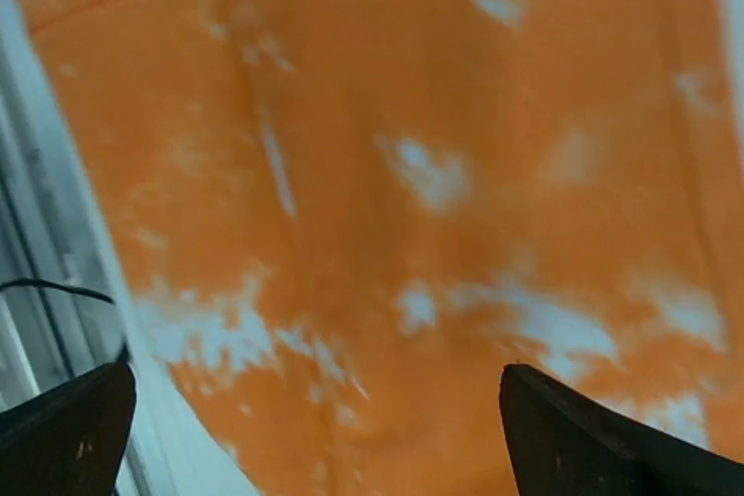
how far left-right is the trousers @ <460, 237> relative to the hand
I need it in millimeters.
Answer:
Right 49 millimeters
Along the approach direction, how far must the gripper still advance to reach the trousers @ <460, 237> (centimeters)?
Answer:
7.3 centimeters
